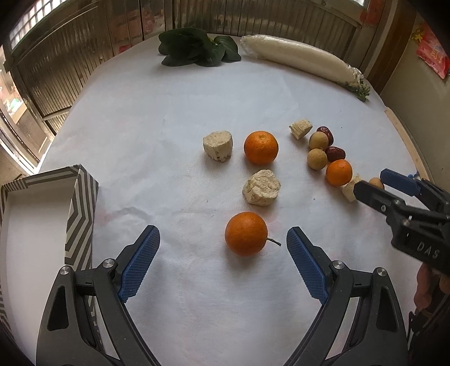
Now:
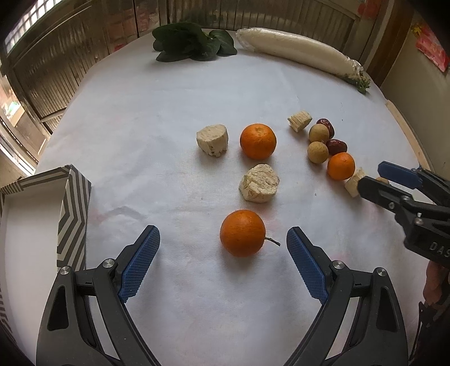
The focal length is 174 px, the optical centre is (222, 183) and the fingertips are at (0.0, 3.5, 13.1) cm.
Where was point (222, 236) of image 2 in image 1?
[226, 236]
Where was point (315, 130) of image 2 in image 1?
[315, 137]
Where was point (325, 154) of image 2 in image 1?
[324, 161]
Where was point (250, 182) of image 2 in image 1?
[254, 186]
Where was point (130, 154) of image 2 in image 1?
[136, 156]
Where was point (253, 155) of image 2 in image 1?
[256, 161]
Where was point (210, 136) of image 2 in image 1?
[216, 141]
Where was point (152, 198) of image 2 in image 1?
[158, 199]
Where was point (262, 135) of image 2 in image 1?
[265, 142]
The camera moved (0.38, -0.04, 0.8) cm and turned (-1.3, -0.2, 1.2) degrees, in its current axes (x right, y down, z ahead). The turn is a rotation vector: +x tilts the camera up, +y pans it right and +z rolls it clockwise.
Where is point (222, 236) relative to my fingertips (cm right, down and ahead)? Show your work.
In image 1: (226, 236)
Lens distortion: small
Corrected for the turn = (226, 236) rotated by (1.3, 0.2, -1.2) degrees = (228, 232)
Disparity in x = 228 - 222 = 6 px, too small to triangulate
Depth by eye: about 11.0 cm
Right of the camera = (x - centre x) * depth / focal length = (222 - 222) * 11.0 / 174 = 0.0 cm
Down from the camera = (y - centre y) * depth / focal length = (236 - 183) * 11.0 / 174 = 3.4 cm
From the fingertips = (right, down, depth) - fingertips = (0.0, 3.4, 11.0) - (0.0, 3.5, 13.1) = (0.0, -0.1, -2.1) cm
Between the fingers? yes
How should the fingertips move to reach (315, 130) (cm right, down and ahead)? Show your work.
In image 1: (315, 137)
Lens distortion: too large to triangulate
Depth by eye: about 16.4 cm
Right of the camera: about 10.1 cm
Down from the camera: about -5.9 cm
From the fingertips = (right, down, depth) - fingertips = (10.1, -5.9, 16.4) - (0.0, 3.5, 13.1) = (10.1, -9.4, 3.3) cm
Between the fingers? no
